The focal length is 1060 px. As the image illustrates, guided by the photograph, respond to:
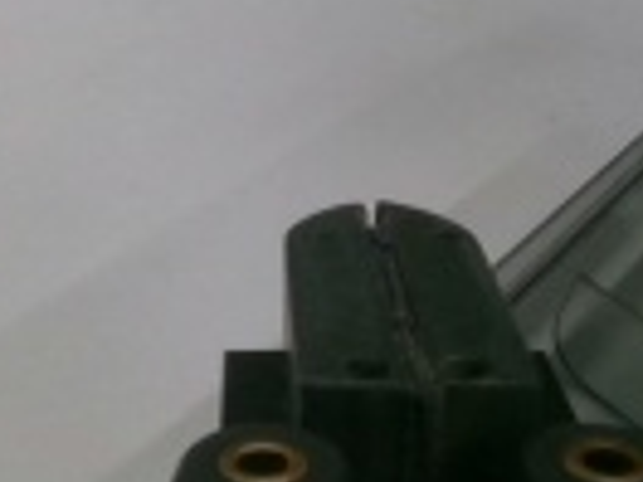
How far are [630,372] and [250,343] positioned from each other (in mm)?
84

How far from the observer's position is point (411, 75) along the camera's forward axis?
0.302 meters

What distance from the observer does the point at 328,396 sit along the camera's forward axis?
0.078 meters

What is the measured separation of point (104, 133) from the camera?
25.4 centimetres

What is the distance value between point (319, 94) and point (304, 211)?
48mm

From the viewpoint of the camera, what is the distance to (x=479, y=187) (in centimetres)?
27.2

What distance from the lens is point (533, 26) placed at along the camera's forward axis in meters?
0.340

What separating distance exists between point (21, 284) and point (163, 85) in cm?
8.0

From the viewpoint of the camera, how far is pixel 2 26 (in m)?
0.276

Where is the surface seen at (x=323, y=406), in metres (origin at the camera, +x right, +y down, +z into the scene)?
(0.000, 0.012, 0.078)

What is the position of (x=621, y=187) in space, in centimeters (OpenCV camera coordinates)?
(5.7, -1.0, 20.7)

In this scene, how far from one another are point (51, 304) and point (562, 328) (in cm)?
11.2

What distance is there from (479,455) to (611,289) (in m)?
0.185

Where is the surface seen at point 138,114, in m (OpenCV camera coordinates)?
(-0.046, -0.032, 0.262)

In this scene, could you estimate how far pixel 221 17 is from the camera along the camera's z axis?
0.303 m

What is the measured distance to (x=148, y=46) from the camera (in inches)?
11.18

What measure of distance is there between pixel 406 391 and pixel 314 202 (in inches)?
6.94

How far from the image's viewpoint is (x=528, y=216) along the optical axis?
26.7cm
